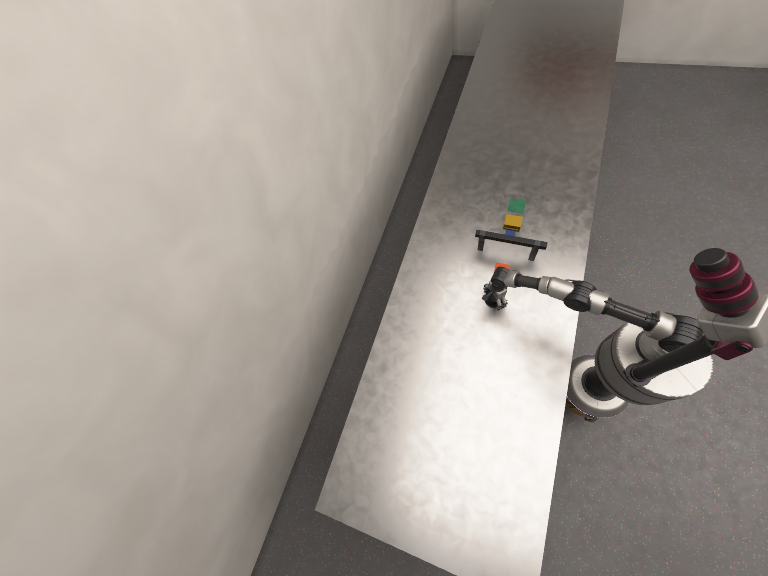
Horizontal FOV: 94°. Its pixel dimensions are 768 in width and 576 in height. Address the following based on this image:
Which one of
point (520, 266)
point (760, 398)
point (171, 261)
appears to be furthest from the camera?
point (760, 398)

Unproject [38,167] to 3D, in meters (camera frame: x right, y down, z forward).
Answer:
(-0.796, -0.278, 0.820)

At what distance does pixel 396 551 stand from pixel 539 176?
2462 millimetres

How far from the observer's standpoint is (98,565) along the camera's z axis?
1.214m

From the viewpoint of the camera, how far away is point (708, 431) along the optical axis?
2199mm

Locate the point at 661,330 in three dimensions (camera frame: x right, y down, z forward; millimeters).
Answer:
(992, 152, 1272)

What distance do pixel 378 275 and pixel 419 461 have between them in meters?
1.714

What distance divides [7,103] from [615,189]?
357.2cm

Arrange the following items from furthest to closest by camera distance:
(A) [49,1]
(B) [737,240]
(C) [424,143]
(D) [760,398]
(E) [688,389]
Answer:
(C) [424,143]
(B) [737,240]
(D) [760,398]
(E) [688,389]
(A) [49,1]

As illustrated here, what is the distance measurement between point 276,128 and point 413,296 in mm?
1047

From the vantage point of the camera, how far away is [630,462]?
2.204 m

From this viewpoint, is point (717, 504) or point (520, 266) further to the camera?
point (717, 504)

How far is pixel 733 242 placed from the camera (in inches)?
104.15

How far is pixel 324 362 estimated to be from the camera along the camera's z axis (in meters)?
2.643

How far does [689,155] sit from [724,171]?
0.278 meters

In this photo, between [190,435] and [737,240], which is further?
[737,240]

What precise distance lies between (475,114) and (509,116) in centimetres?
22.1

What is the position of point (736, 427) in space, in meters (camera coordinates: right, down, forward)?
(2.162, 0.856, 2.183)

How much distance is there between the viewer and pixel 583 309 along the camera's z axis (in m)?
1.391

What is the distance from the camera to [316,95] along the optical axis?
1777 mm

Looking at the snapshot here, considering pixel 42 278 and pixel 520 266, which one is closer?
pixel 42 278

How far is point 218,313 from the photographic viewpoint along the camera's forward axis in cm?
148.0

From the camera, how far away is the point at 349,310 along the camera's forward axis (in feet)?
9.445
